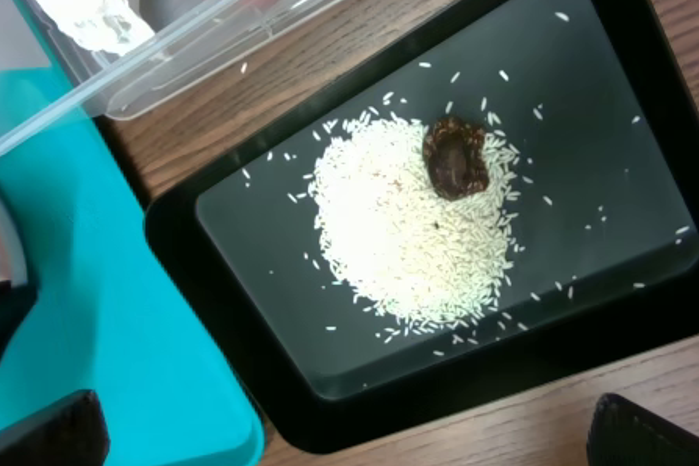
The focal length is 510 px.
**Determine how far the end effector tips are from the black tray at pixel (343, 387).**
10.1 inches

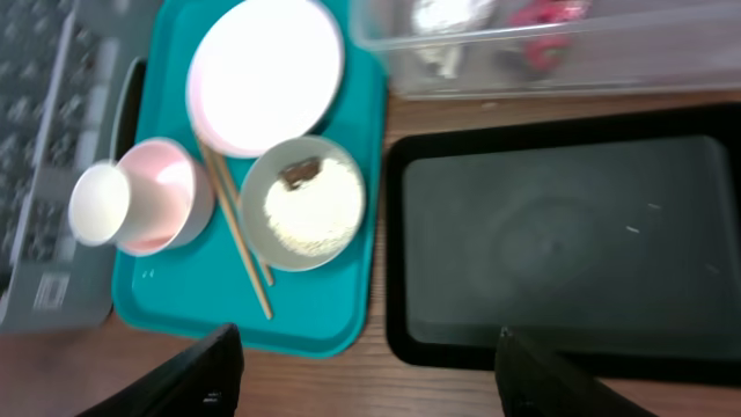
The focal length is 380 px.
**Determine how far the end effector tips are from the brown food scrap at pixel (299, 173).**
10.9 inches

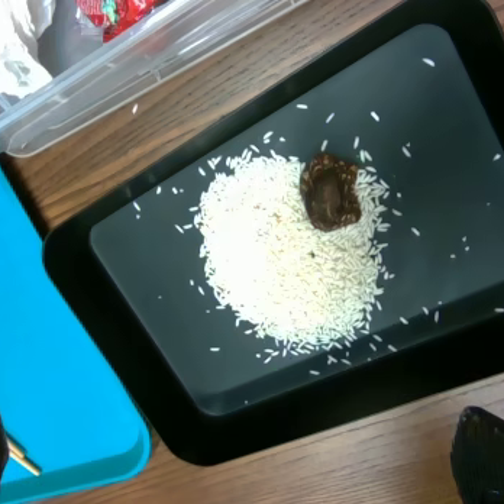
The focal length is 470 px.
**Determine how far the end effector tips are from the black tray at pixel (228, 404).**
10.1 inches

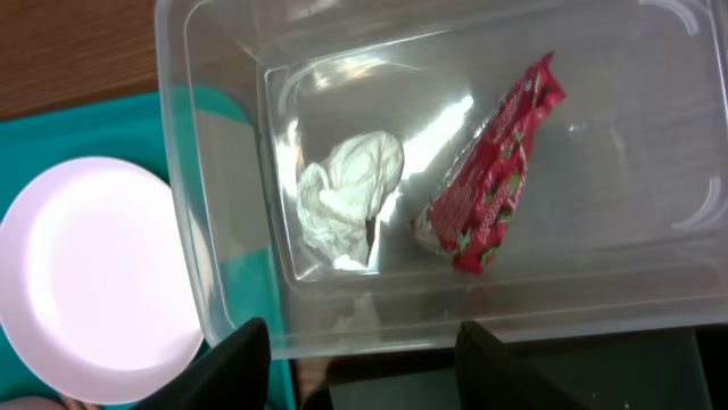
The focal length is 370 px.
**Determine how far the end effector tips are from the red snack wrapper at pixel (461, 223).**
5.1 inches

